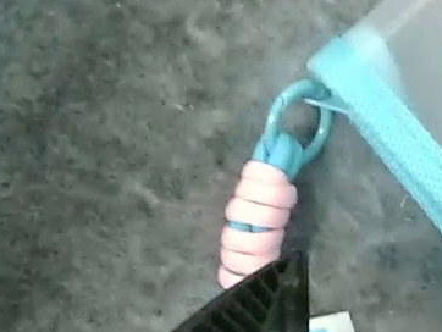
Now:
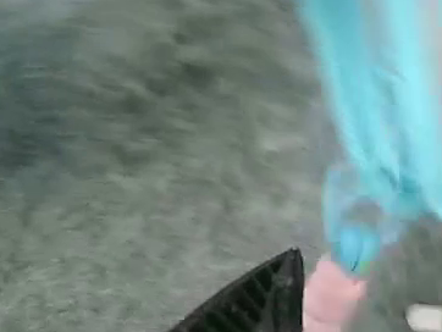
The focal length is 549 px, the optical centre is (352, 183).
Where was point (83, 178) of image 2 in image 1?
[99, 325]
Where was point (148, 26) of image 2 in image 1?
[143, 89]
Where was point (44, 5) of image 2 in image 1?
out of view
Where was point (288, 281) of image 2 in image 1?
on the gripper
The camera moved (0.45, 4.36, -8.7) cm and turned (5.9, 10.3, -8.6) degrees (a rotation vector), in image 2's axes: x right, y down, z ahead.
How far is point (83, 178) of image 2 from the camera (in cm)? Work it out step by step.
Match in image 1: (99, 325)
Lens distortion: small
With the camera's turn undone = (99, 325) rotated by (-5.9, -10.3, 8.6) degrees = (-70, 353)
Disparity in y = 353 - 178 = 175 px
Pixels from centre = 353 - 183 = 170 px
Depth = (focal length × move down - pixels from centre × move ahead) / disparity = (549 × 4.36 - 170 × (-8.7)) / 175 = (2393.64 - (-1479)) / 175 = 3872.64 / 175 = 22.1 cm
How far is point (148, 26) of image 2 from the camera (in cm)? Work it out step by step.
Match in image 1: (143, 89)
Lens distortion: small
With the camera's turn undone = (143, 89) rotated by (-5.9, -10.3, 8.6) degrees = (39, 101)
Disparity in x = 39 - 148 = -109 px
Pixels from centre = 39 - 352 = -313 px
Depth = (focal length × move right - pixels from centre × move ahead) / disparity = (549 × 0.45 - (-313) × (-8.7)) / (-109) = (247.05 - 2723.1) / (-109) = -2476.05 / (-109) = 22.7 cm
